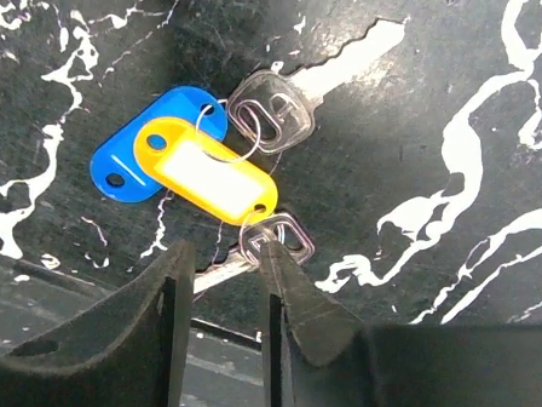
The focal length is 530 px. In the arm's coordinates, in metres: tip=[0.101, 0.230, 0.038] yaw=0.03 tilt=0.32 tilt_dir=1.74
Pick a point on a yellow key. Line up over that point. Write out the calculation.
Yellow key: at (226, 188)
Going straight down, the gripper lands at: (228, 209)
Error right in the image ≈ 0.000 m
Error up in the image ≈ 0.008 m
Image right, in the arm's axes = (cos(yaw), sin(yaw)) = (cos(0.03), sin(0.03)) = (1.000, 0.030)
Image up, in the arm's axes = (-sin(yaw), cos(yaw)) = (-0.030, 1.000)
Move = error right × image right + error up × image up = 0.000 × (1.000, 0.030) + 0.008 × (-0.030, 1.000) = (0.000, 0.008) m
Target = tip + move = (0.101, 0.230) + (0.000, 0.008) = (0.101, 0.238) m
Distance to move = √(0.000² + 0.008²) = 0.008 m
Lined up to begin with (within 0.02 m)? 0.008 < 0.02, so yes
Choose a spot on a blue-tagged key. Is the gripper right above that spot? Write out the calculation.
Blue-tagged key: at (120, 178)
Going straight down, the gripper lands at: (228, 209)
Error right in the image ≈ -0.034 m
Error up in the image ≈ 0.009 m
Image right, in the arm's axes = (cos(yaw), sin(yaw)) = (cos(0.03), sin(0.03)) = (1.000, 0.030)
Image up, in the arm's axes = (-sin(yaw), cos(yaw)) = (-0.030, 1.000)
Move = error right × image right + error up × image up = -0.034 × (1.000, 0.030) + 0.009 × (-0.030, 1.000) = (-0.034, 0.008) m
Target = tip + move = (0.101, 0.230) + (-0.034, 0.008) = (0.067, 0.238) m
Distance to move = √((-0.034)² + 0.008²) = 0.035 m
Lined up (within 0.02 m)? 0.035 ≥ 0.02, so no
